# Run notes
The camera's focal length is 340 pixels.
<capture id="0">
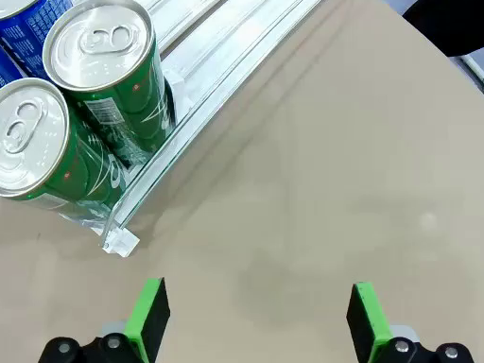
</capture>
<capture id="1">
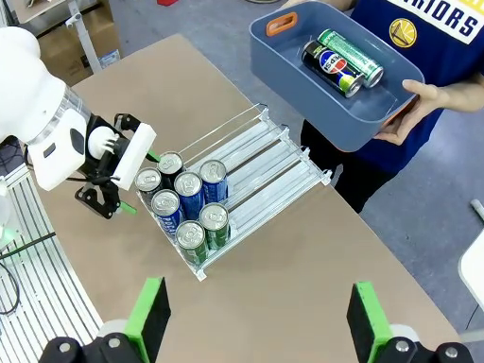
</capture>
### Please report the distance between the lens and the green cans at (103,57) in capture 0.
13.1 centimetres

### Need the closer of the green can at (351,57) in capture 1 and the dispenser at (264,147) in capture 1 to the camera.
the green can

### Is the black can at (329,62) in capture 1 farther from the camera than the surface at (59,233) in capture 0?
yep

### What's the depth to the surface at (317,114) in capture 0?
28.9 centimetres

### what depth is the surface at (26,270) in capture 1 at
79.2 centimetres

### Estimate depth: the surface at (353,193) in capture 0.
28.0 centimetres

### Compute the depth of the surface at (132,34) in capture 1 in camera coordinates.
225.5 centimetres

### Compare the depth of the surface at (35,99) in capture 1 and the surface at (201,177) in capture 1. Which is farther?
the surface at (201,177) in capture 1

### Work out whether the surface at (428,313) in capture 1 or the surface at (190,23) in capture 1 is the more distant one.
the surface at (190,23) in capture 1

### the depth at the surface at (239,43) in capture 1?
222.3 centimetres

